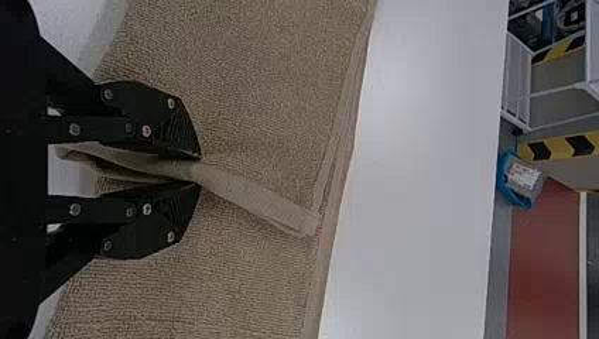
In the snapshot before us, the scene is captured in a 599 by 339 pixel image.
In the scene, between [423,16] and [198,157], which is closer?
[198,157]

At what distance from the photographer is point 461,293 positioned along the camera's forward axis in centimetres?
32.3

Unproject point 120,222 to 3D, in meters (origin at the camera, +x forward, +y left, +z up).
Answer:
(0.138, 0.083, -0.025)

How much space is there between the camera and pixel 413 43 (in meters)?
0.333

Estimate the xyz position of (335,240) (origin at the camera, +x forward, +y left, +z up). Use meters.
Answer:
(0.257, -0.026, -0.061)

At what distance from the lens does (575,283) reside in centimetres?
206.2

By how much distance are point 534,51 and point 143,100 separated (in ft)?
8.441

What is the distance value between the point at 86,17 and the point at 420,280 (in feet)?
1.114

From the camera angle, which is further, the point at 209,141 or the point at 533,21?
the point at 533,21

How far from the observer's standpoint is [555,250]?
1.994m

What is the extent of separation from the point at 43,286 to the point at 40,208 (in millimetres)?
29

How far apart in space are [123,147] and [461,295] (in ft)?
1.118

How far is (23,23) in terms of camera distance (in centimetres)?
10.2

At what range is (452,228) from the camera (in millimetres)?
329

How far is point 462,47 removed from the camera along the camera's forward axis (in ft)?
1.230

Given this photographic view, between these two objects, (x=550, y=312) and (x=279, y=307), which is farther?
(x=550, y=312)

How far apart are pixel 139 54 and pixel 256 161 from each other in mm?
104

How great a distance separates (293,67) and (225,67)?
55mm

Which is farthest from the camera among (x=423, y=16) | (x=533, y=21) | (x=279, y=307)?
(x=533, y=21)

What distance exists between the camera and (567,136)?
167.8cm

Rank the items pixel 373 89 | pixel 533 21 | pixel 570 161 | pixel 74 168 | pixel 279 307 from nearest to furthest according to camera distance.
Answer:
1. pixel 74 168
2. pixel 279 307
3. pixel 373 89
4. pixel 570 161
5. pixel 533 21

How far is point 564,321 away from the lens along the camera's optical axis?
76.43 inches

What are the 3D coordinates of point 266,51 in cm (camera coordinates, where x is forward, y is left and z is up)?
(24.1, 3.0, 9.2)
